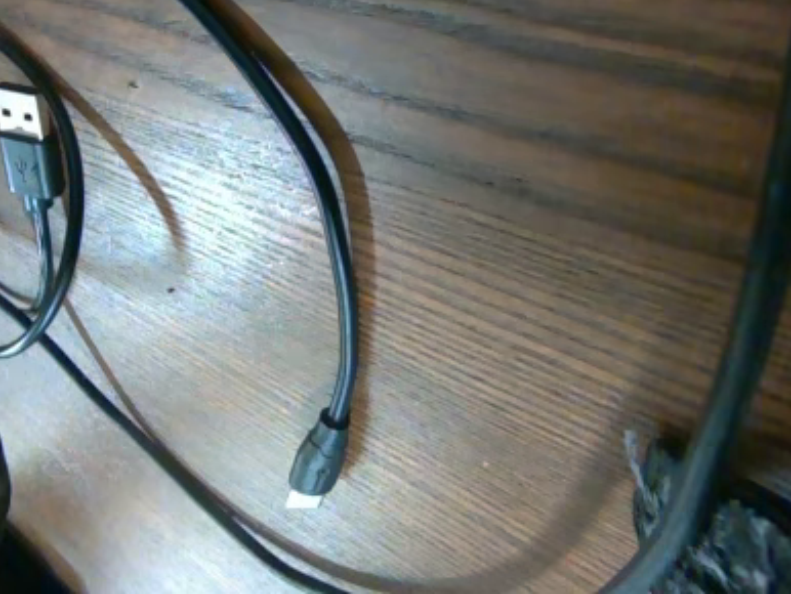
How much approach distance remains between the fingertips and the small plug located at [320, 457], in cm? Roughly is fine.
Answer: About 4 centimetres.
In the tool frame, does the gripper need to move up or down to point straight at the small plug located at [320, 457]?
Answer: Down.
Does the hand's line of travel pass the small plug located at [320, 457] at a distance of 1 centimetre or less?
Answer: Nope.
